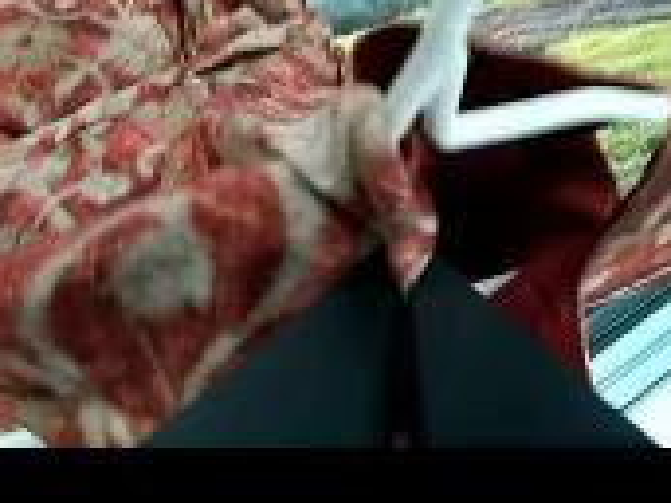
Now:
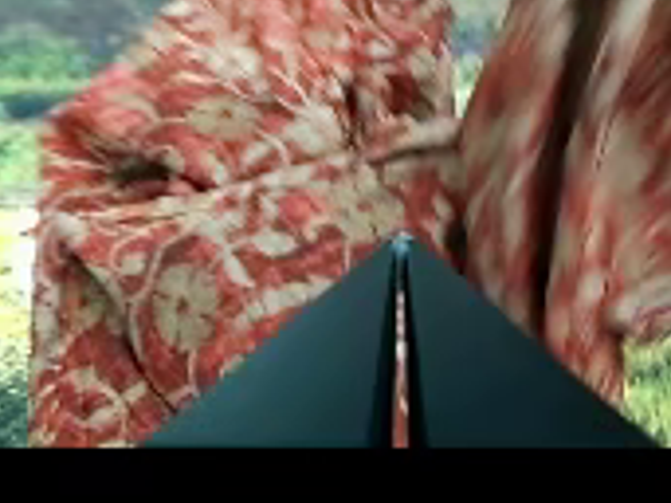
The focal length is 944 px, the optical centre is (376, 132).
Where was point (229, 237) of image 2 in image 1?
[52, 187]
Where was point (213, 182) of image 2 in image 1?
[25, 125]
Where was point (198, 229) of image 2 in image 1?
[15, 184]
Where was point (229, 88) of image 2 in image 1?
[28, 9]
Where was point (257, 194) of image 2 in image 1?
[77, 132]
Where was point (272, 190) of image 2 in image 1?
[94, 124]
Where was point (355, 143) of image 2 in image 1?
[186, 52]
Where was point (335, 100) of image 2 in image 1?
[156, 4]
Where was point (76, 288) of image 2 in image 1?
out of view
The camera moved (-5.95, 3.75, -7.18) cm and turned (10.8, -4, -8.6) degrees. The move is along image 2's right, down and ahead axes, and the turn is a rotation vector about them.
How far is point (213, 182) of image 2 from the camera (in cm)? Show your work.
Match in image 1: (25, 125)
Lens distortion: small
With the camera's turn undone = (25, 125) rotated by (-10.8, 4, 8.6) degrees = (86, 255)
Shift in x = 86 - 213 = -127 px
Pixels from centre = 86 - 376 = -290 px
Depth = (focal length * move right - pixels from centre * move ahead) / shift = (944 * (-5.95) - (-290) * (-7.18)) / (-127) = (-5616.8 - 2082.2) / (-127) = -7699 / (-127) = 60.6 cm
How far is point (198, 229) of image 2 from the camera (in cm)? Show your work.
Match in image 1: (15, 184)
Lens distortion: small
With the camera's turn undone = (15, 184) rotated by (-10.8, 4, 8.6) degrees = (64, 312)
Shift in x = 64 - 198 = -134 px
Pixels from centre = 64 - 376 = -312 px
Depth = (focal length * move right - pixels from centre * move ahead) / shift = (944 * (-5.95) - (-312) * (-7.18)) / (-134) = (-5616.8 - 2240.16) / (-134) = -7856.96 / (-134) = 58.6 cm
